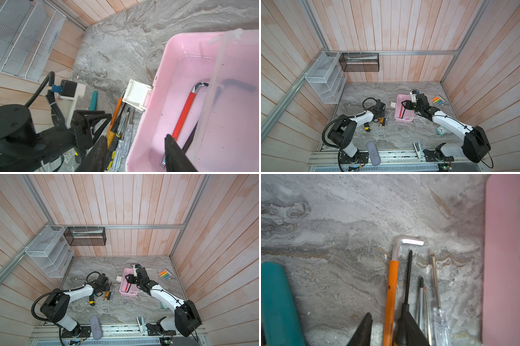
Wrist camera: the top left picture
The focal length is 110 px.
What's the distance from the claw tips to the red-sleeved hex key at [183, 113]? About 6.5 in straight-line.
